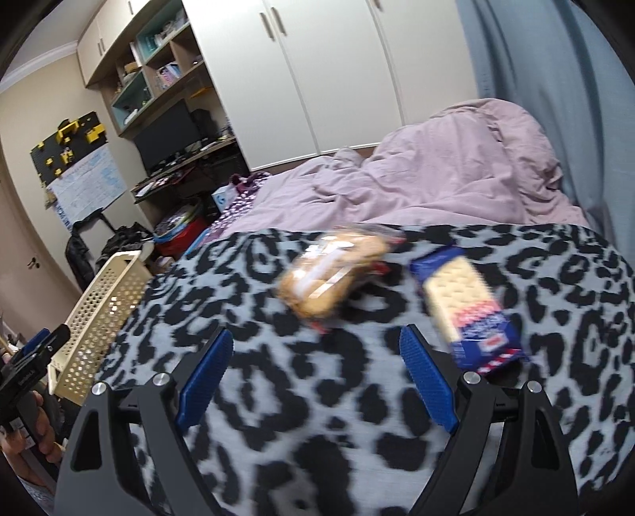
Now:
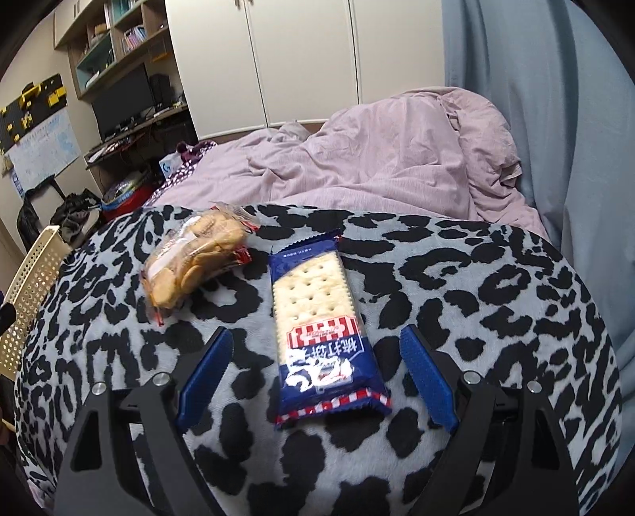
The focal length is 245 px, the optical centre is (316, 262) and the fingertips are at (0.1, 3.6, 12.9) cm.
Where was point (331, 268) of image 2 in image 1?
[464, 268]
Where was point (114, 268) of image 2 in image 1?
[226, 289]
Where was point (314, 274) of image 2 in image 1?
[453, 274]
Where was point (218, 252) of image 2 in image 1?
[367, 263]
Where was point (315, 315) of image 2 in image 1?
[467, 302]
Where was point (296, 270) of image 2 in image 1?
[438, 272]
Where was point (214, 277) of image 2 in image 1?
[357, 287]
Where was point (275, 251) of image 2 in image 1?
[406, 262]
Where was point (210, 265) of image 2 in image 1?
[359, 276]
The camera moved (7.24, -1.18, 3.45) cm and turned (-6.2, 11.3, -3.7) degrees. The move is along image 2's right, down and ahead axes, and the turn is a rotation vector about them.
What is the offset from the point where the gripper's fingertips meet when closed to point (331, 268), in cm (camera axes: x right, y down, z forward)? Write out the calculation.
In image 1: (464, 268)
Lens distortion: too large to triangulate
Depth ~ 14.9 cm
Right of the camera = (x - centre x) * depth / focal length = (331 - 316) * 14.9 / 245 = 0.9 cm
Down from the camera = (y - centre y) * depth / focal length = (268 - 262) * 14.9 / 245 = 0.4 cm
From the fingertips = (right, down, depth) - fingertips = (0.9, 0.4, 14.9) - (0.1, 3.6, 12.9) = (0.8, -3.2, 2.0) cm
Would closing now pinch that exact spot? no
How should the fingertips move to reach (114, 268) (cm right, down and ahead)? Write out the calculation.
In image 1: (226, 289)
Lens distortion: too large to triangulate
Depth ~ 20.5 cm
Right of the camera ~ -22.7 cm
Down from the camera ~ 0.8 cm
From the fingertips = (right, down, depth) - fingertips = (-22.7, 0.8, 20.5) - (0.1, 3.6, 12.9) = (-22.8, -2.8, 7.6) cm
Would closing now pinch that exact spot? no
